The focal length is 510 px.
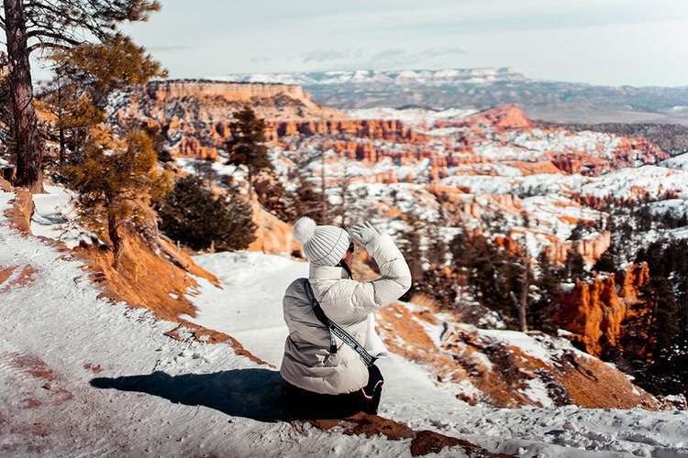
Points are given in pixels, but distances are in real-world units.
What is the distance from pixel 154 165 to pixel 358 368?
654cm

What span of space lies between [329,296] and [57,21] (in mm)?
9184

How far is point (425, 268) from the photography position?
32125mm

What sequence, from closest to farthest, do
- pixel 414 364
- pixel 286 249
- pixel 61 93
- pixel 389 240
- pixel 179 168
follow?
pixel 389 240 < pixel 414 364 < pixel 61 93 < pixel 286 249 < pixel 179 168

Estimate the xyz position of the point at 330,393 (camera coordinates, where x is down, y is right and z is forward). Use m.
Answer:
(1.20, -0.10, 3.73)

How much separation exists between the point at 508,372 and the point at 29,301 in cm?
851

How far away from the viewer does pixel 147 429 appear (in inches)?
154

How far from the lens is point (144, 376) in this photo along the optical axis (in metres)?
4.74

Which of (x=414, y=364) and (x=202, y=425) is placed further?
(x=414, y=364)

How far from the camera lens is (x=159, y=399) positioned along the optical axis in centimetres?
436

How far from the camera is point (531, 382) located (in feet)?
33.6

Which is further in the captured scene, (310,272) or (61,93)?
(61,93)

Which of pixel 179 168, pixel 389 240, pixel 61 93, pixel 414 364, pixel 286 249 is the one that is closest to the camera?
pixel 389 240

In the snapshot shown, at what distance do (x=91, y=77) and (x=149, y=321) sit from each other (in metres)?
5.55

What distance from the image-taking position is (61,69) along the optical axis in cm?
905

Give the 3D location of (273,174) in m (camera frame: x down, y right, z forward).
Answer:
(-3.38, -4.35, 31.66)

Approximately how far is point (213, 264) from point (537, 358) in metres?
8.50

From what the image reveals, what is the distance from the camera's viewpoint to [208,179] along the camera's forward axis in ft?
92.1

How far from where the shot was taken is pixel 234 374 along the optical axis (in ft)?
15.9

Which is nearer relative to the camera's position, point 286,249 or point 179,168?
point 286,249

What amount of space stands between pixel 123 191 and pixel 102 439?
18.3 feet

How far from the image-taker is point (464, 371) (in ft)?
32.4

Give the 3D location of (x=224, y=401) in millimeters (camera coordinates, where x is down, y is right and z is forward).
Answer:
(1464, -1013, 4324)
